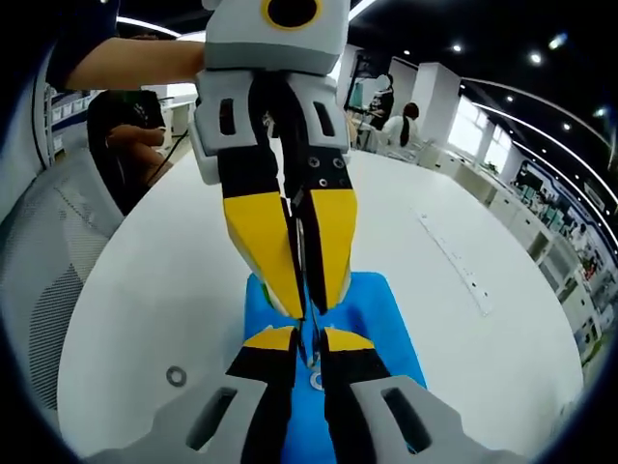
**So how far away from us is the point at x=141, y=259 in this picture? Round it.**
Roughly 19 cm

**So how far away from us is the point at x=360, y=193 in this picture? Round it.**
Roughly 44 cm

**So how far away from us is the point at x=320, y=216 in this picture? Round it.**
Roughly 8 cm

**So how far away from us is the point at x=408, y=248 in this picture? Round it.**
Roughly 31 cm

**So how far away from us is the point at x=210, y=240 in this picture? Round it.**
Roughly 25 cm

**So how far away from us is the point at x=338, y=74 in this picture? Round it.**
Roughly 305 cm

